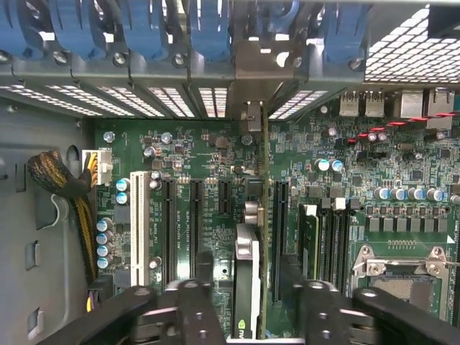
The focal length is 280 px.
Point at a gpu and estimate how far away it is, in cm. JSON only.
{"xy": [246, 277], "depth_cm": 14.2}
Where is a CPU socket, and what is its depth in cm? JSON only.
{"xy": [402, 272], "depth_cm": 21.4}
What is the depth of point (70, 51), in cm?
9.6
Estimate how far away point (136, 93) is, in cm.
12.1
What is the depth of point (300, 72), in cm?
9.9
